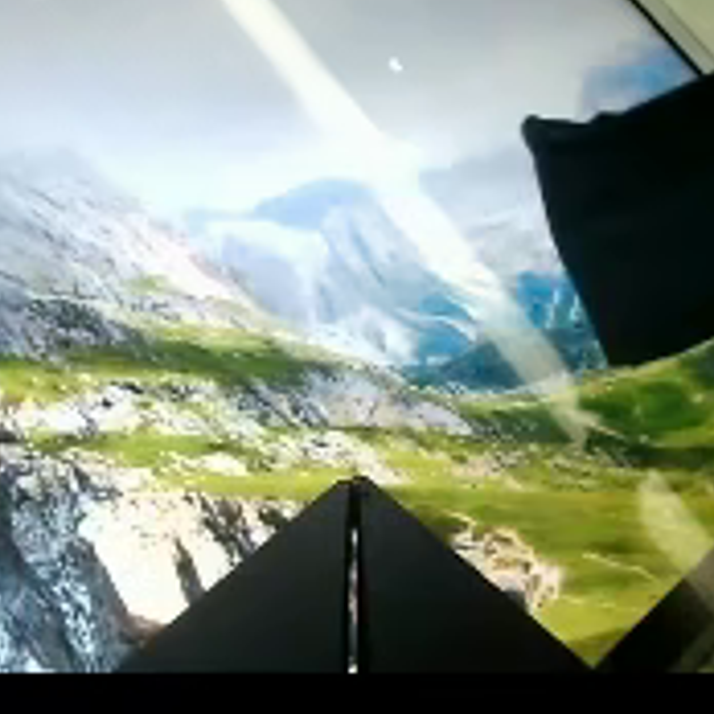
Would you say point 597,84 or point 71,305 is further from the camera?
point 597,84

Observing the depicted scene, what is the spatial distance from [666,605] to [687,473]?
0.12 m

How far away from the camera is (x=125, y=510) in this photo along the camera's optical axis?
0.67m

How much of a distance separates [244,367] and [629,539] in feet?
1.10

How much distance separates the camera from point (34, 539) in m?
0.64

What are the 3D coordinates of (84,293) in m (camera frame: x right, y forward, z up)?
(-0.206, 0.739, 0.048)

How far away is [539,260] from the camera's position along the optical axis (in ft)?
2.94

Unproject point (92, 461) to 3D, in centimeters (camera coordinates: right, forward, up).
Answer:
(-18.4, 67.9, -7.3)

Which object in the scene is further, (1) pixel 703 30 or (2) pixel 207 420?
(1) pixel 703 30

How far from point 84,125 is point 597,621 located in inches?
22.39

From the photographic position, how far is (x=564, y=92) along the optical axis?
101.8 centimetres

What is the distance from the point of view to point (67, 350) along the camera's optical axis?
0.71 meters

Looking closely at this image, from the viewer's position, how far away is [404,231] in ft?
2.85

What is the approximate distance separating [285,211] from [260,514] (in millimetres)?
274

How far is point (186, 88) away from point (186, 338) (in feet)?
0.83

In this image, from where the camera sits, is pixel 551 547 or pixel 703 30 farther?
pixel 703 30

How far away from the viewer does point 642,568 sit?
2.564ft

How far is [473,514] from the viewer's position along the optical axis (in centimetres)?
75.6

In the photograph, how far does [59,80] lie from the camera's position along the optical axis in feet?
2.70

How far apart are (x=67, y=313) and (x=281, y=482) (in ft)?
0.66

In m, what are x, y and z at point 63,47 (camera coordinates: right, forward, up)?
(-0.254, 0.842, 0.269)
